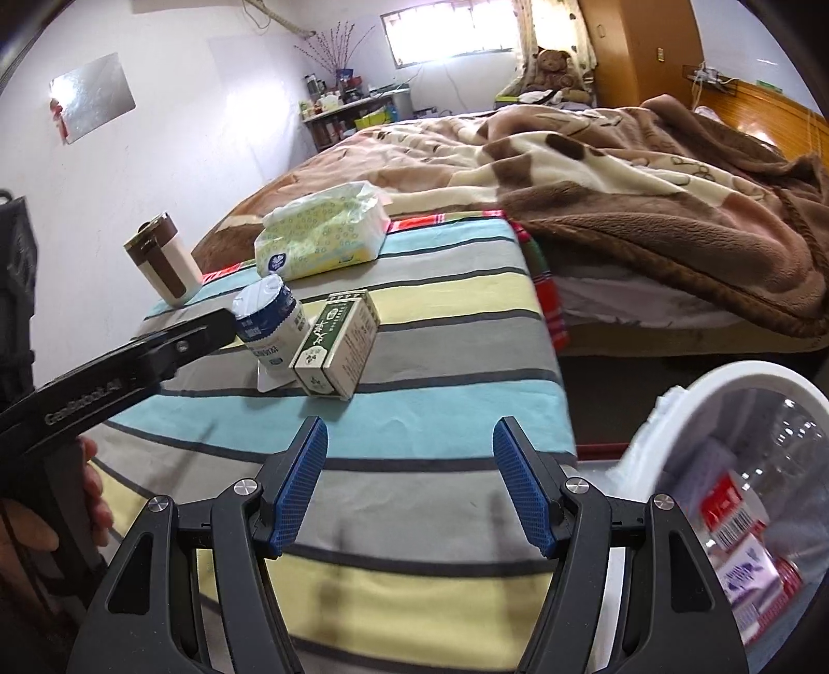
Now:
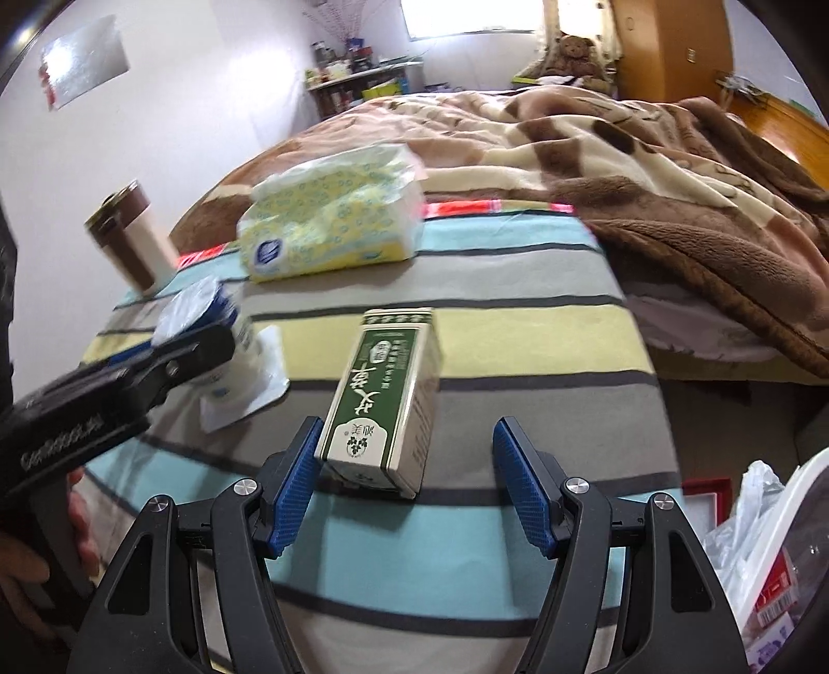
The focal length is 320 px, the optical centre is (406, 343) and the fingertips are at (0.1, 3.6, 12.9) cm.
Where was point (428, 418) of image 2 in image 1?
[357, 347]
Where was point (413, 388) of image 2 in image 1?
[345, 330]
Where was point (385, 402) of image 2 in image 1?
[328, 338]
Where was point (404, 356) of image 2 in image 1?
[344, 315]
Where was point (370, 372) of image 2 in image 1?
[325, 324]
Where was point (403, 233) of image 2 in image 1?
[366, 242]
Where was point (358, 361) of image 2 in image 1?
[320, 319]
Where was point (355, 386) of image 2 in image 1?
[315, 331]
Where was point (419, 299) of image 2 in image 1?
[376, 284]
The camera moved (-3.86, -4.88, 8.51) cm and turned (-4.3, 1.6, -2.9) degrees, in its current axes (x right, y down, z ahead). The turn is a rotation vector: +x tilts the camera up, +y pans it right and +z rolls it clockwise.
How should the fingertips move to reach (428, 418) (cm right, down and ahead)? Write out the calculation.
Same point in image 1: (357, 347)
Lens distortion: small
Corrected for the turn = (357, 347) rotated by (4.3, -1.6, 2.9) degrees = (348, 320)
Parallax in y = 320 - 418 = -98 px
Pixels from centre = 320 - 343 = -23 px
Depth = (focal length * move down - pixels from centre * move ahead) / parallax = (320 * (-4.88) - (-23) * 8.51) / (-98) = (-1561.6 - (-195.73)) / (-98) = -1365.87 / (-98) = 13.9 cm
Right of the camera = (x - centre x) * depth / focal length = (428 - 406) * 13.9 / 320 = 1.0 cm
Down from the camera = (y - centre y) * depth / focal length = (418 - 343) * 13.9 / 320 = 3.3 cm
Offset = (right, down, depth) - fingertips = (1.0, 3.3, 13.9) - (0.1, 3.6, 12.9) = (0.9, -0.3, 1.0) cm
Between the fingers? maybe
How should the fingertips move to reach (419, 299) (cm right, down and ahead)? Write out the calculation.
Same point in image 1: (376, 284)
Lens distortion: small
Corrected for the turn = (376, 284) rotated by (4.3, -1.6, 2.9) degrees = (370, 257)
Parallax in x = 370 - 419 = -49 px
Pixels from centre = 370 - 406 = -36 px
Depth = (focal length * move right - pixels from centre * move ahead) / parallax = (320 * (-3.86) - (-36) * 8.51) / (-49) = (-1235.2 - (-306.36)) / (-49) = -928.84 / (-49) = 19.0 cm
Right of the camera = (x - centre x) * depth / focal length = (419 - 406) * 19.0 / 320 = 0.8 cm
Down from the camera = (y - centre y) * depth / focal length = (299 - 343) * 19.0 / 320 = -2.6 cm
Offset = (right, down, depth) - fingertips = (0.8, -2.6, 19.0) - (0.1, 3.6, 12.9) = (0.7, -6.2, 6.1) cm
Between the fingers? no
